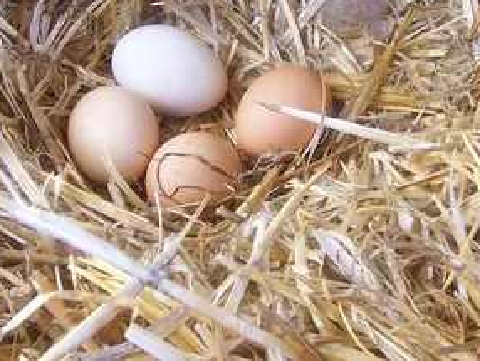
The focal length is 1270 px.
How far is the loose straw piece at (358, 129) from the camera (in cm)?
54.9
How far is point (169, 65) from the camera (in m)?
0.60
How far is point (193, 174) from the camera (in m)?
0.57
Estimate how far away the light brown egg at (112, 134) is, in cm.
58.1
